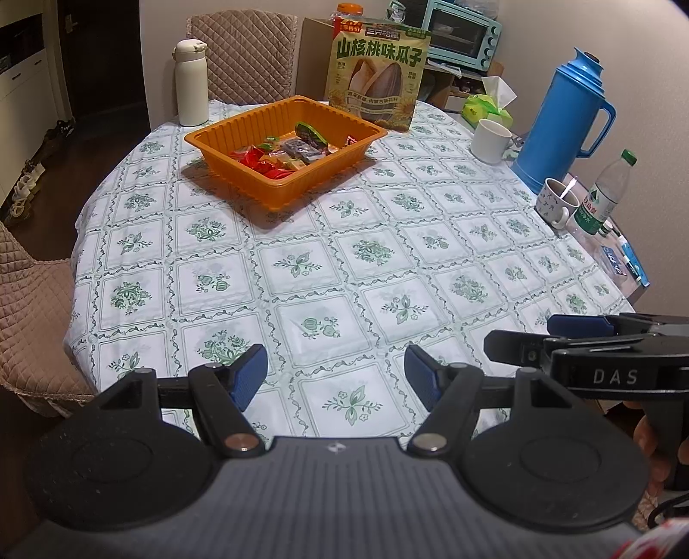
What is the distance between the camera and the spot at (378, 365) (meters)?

0.312 m.

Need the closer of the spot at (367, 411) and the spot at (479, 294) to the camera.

The spot at (367, 411).

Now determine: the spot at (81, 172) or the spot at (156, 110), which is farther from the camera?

The spot at (81, 172).

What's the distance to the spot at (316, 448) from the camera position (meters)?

0.059 m.

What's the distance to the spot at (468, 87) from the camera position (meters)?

1.314 m.

